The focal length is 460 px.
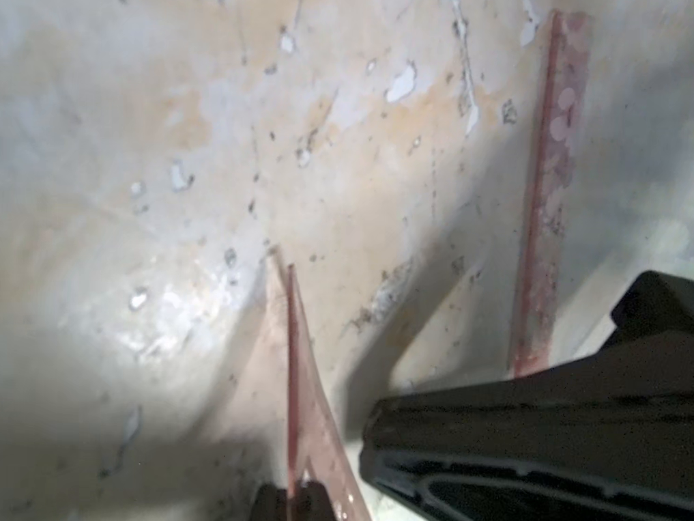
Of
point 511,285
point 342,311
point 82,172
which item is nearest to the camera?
point 82,172

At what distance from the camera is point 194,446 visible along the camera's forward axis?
83mm

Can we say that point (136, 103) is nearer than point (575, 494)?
Yes

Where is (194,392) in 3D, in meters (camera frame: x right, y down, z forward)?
(-0.028, 0.022, 0.081)

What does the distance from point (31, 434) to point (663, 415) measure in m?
0.114

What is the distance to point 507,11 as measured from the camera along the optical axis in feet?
0.418

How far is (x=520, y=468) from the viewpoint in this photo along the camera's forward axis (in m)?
0.095

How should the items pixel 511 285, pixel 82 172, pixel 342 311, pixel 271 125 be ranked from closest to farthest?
pixel 82 172
pixel 271 125
pixel 342 311
pixel 511 285

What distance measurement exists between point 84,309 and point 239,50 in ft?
0.149

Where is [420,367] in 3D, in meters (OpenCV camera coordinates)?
(0.020, 0.028, 0.134)

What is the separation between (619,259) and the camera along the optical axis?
0.254 meters

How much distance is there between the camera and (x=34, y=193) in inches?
2.22

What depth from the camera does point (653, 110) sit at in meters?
0.241

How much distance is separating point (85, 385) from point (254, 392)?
0.033 metres

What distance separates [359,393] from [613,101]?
0.534 feet

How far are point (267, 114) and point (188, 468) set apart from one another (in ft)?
0.204

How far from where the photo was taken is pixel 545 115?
0.156 m

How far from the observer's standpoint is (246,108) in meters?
0.076

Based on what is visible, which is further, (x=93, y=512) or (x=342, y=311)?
(x=342, y=311)

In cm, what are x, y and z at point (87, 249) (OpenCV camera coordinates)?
(-3.8, -0.2, 6.2)

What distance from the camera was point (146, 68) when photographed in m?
0.063
